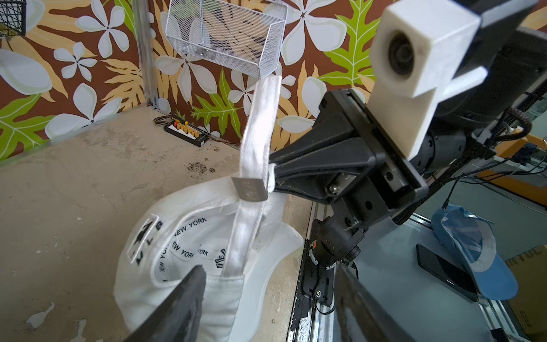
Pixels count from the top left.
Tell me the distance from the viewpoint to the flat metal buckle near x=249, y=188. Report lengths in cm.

11.3 centimeters

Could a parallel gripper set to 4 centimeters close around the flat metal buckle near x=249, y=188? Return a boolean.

true

